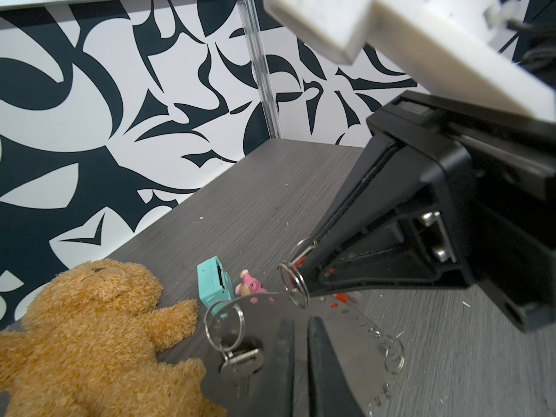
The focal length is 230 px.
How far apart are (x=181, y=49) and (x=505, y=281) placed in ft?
2.359

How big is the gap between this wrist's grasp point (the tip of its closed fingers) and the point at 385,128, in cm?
9.4

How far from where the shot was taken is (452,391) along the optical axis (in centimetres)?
22.1

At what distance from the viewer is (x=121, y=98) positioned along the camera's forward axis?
522 millimetres

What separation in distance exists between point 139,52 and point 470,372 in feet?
2.467

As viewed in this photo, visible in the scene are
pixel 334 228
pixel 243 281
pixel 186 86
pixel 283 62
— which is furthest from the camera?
pixel 283 62

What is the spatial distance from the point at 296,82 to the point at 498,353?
0.731 meters

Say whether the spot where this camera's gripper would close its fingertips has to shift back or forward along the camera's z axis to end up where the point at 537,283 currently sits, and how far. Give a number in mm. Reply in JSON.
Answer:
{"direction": "back", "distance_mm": 29}

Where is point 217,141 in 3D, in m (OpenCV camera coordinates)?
(-0.179, -0.192, 0.717)

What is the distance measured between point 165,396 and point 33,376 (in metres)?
0.139

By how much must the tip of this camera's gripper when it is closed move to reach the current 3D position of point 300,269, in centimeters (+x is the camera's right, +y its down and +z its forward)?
(0.4, -1.9, 1.9)

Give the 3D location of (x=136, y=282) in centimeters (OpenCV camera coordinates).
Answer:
(-19.7, 9.7, 35.2)

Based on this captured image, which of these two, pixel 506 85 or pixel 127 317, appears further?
pixel 127 317

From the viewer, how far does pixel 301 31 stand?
7.2 centimetres

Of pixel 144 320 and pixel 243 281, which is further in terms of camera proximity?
pixel 243 281

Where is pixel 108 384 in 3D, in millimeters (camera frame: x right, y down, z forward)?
(-163, 160, 250)

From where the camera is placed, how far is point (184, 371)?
0.220 m

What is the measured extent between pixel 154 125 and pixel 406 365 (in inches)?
25.48

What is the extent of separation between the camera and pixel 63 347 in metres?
0.264

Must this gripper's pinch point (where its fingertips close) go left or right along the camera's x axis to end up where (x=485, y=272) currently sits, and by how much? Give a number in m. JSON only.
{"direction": "right", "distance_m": 0.074}

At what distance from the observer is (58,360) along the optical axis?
25.3cm

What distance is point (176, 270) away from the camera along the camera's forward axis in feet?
1.460

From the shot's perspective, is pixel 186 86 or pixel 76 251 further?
pixel 186 86

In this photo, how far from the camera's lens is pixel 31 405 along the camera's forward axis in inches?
8.57

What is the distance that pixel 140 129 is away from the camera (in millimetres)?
561

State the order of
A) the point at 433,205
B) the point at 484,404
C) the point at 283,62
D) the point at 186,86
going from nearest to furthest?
the point at 433,205 → the point at 484,404 → the point at 186,86 → the point at 283,62

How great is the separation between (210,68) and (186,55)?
0.071 meters
